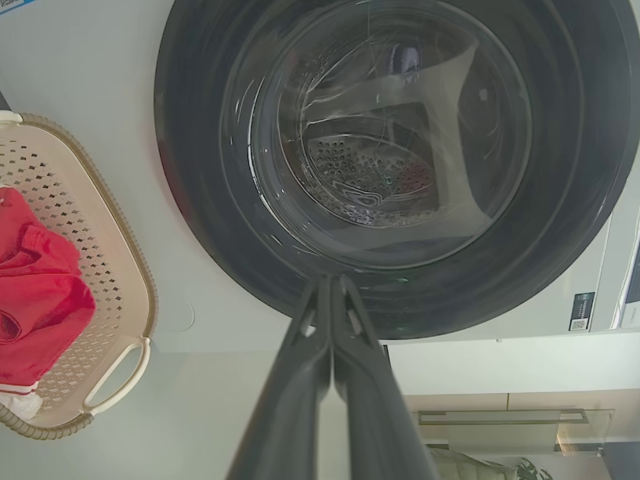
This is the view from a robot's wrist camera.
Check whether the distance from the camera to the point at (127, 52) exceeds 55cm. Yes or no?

No.

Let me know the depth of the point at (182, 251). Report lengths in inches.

Roughly 17.2in.

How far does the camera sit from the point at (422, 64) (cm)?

Roughly 35.1cm.

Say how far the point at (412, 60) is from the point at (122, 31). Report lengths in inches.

Roughly 10.0in.

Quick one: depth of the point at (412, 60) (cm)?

Roughly 35.1cm.

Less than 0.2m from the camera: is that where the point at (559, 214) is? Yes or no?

No.

